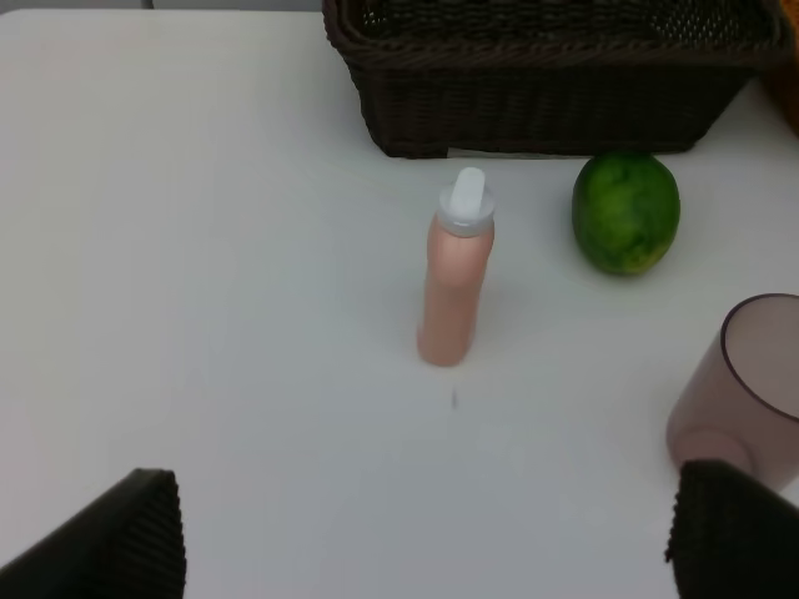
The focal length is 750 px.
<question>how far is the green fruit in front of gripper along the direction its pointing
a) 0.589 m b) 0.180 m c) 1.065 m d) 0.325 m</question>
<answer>d) 0.325 m</answer>
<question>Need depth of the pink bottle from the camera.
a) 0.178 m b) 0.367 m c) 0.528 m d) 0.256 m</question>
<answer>b) 0.367 m</answer>
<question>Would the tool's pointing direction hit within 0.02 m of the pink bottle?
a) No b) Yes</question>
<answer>a) No</answer>
